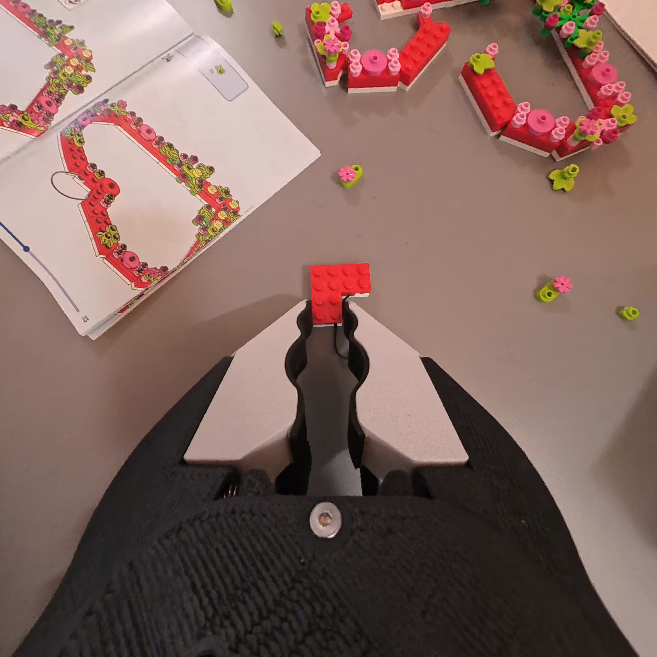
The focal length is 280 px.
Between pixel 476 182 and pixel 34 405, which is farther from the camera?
pixel 476 182

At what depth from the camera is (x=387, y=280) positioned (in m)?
0.160

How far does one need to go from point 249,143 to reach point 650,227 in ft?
0.825

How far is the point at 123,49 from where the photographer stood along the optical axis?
0.588 feet

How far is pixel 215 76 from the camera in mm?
173

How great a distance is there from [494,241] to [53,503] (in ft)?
0.898

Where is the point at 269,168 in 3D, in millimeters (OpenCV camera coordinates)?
(-36, -98, 169)

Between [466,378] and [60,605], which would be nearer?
[60,605]

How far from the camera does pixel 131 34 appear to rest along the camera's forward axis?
182 millimetres

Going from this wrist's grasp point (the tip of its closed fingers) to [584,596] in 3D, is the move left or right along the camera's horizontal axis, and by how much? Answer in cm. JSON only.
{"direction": "right", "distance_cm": 4.1}

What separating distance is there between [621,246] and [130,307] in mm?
290

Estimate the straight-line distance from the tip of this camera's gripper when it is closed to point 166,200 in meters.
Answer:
0.114

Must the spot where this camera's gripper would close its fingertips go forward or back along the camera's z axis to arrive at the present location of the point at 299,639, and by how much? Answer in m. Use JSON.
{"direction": "back", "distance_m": 0.115}

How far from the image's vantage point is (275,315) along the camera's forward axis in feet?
0.508

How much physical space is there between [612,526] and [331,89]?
0.974 feet

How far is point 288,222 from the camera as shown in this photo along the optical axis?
0.540ft

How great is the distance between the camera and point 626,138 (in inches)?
7.06

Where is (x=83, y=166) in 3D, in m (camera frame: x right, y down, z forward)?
(-0.145, -0.096, 0.163)

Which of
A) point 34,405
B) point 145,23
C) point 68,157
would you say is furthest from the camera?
point 145,23

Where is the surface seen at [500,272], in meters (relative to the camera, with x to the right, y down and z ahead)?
(0.101, -0.033, 0.162)

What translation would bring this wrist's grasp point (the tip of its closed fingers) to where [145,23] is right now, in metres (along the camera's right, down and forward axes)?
(-0.122, -0.190, 0.031)

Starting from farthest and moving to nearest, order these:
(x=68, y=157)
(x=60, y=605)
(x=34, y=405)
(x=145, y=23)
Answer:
(x=145, y=23) → (x=68, y=157) → (x=34, y=405) → (x=60, y=605)

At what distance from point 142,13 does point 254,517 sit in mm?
302

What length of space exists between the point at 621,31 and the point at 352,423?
330 mm

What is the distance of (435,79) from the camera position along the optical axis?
184mm

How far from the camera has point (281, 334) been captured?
0.108 meters

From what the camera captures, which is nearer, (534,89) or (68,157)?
(68,157)
